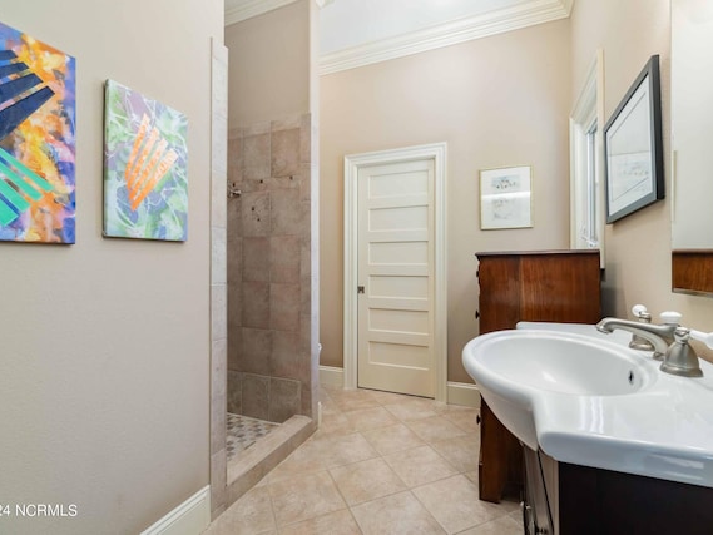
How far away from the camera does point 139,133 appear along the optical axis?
3.77ft

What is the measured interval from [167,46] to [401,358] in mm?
2510

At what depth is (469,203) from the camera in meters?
2.58

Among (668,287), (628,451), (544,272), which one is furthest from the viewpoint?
(544,272)

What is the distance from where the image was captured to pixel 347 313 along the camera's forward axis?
2.96m

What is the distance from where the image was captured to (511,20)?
2418 mm

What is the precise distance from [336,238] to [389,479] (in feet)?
6.34

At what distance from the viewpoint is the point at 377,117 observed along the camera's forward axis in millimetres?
2875

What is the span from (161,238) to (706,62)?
169cm

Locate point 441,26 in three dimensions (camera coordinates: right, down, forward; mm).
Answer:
(682, -1909, 2595)

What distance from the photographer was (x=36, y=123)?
0.90 metres

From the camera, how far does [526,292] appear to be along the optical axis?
1.52 metres

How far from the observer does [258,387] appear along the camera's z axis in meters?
2.38

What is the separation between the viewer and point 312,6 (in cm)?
223

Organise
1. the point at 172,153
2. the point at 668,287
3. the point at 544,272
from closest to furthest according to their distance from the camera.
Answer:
the point at 668,287
the point at 172,153
the point at 544,272

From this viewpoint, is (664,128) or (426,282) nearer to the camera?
(664,128)

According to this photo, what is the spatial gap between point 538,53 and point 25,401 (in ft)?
10.8

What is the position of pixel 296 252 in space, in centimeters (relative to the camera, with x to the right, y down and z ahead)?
(-40, -10, 225)

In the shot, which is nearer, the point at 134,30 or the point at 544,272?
the point at 134,30

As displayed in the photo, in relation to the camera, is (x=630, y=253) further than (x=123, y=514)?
Yes

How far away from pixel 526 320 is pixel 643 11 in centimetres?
124

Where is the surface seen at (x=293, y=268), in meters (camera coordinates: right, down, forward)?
(-0.42, 0.01, 2.27)

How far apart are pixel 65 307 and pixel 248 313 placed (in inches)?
58.8
